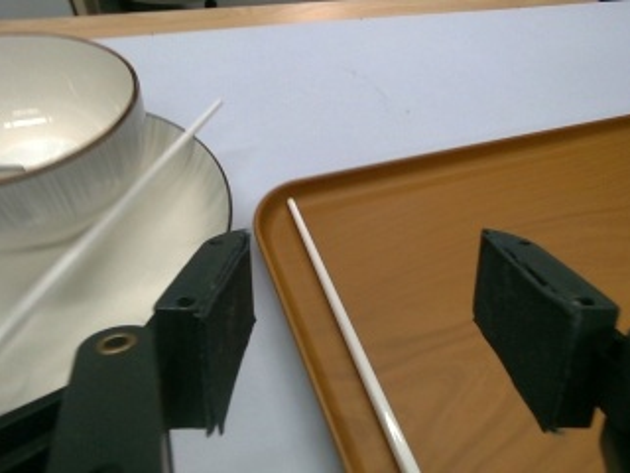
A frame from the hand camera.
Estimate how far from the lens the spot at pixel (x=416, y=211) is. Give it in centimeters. 25.0 centimeters
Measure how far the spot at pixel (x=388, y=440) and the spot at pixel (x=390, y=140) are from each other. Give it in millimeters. 198 millimeters
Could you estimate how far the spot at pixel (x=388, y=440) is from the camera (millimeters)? 166 millimeters
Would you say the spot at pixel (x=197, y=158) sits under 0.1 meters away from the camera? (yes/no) No
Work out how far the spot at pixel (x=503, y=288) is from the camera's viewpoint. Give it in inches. 3.6 inches
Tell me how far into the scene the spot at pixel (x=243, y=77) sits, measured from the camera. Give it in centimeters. 33.5 centimeters
